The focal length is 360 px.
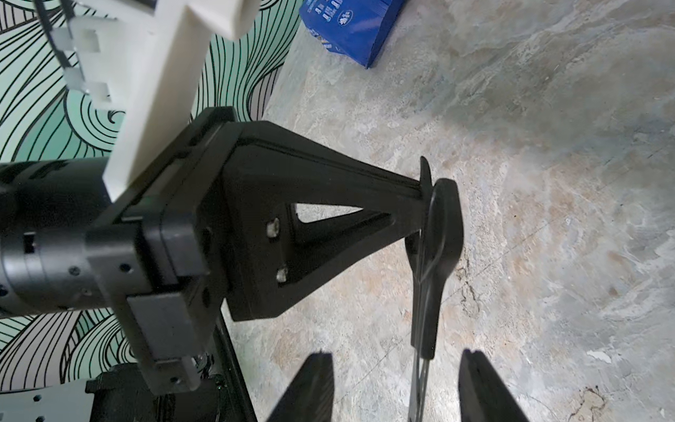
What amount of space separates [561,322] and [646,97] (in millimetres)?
130

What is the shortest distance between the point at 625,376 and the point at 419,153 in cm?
19.8

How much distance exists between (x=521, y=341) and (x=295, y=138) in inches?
7.08

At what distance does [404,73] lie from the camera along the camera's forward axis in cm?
33.7

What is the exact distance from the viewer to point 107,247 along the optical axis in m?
0.10

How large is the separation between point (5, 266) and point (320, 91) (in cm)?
36.6

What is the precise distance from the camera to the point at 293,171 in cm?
13.3

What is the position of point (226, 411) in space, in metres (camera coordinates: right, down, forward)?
(-0.127, 0.220, 0.478)

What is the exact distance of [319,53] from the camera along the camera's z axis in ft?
1.56

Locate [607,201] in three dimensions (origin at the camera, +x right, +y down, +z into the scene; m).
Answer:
(0.154, -0.005, 0.185)

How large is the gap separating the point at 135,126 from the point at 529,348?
22.6 cm

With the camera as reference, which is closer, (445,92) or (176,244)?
(176,244)

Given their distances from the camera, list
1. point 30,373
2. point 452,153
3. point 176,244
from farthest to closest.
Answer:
1. point 30,373
2. point 452,153
3. point 176,244

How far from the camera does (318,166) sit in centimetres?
13.8

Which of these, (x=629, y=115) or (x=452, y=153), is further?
(x=452, y=153)

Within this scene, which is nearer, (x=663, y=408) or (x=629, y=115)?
(x=663, y=408)

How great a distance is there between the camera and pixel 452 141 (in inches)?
10.94

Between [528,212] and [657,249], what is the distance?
0.230ft

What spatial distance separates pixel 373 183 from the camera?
14.1 centimetres

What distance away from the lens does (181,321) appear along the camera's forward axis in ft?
0.39

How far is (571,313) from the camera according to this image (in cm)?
19.5

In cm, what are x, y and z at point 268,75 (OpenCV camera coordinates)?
(-11.4, -21.9, 61.1)

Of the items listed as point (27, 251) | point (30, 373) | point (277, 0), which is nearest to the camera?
point (27, 251)
